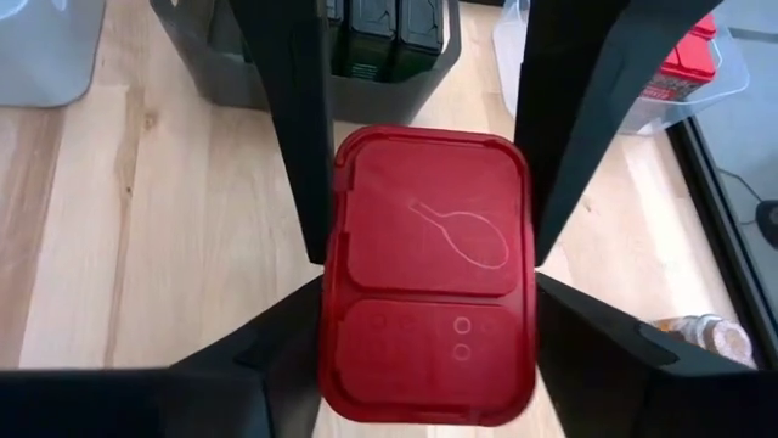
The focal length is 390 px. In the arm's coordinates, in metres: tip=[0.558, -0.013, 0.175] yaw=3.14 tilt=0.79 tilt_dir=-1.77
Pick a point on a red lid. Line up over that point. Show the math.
Red lid: pixel (426, 268)
Spot straight below the gripper: (428, 287)
Error right in the picture ≈ -0.008 m
Error up in the picture ≈ -0.002 m
Picture right, in the arm's axes = (cos(yaw), sin(yaw)) = (cos(3.14), sin(3.14)) = (-1.000, 0.002)
Picture up, in the arm's axes = (-sin(yaw), cos(yaw)) = (-0.002, -1.000)
Move = error right × picture right + error up × picture up = -0.008 × (-1.000, 0.002) + (-0.002) × (-0.002, -1.000) = (0.008, 0.002) m
New position = tip + move = (0.558, -0.013) + (0.008, 0.002) = (0.566, -0.011) m
Length of the move = √(0.008² + 0.002²) = 0.008 m
Lined up to begin with (within 0.02 m)? 0.008 < 0.02, so yes
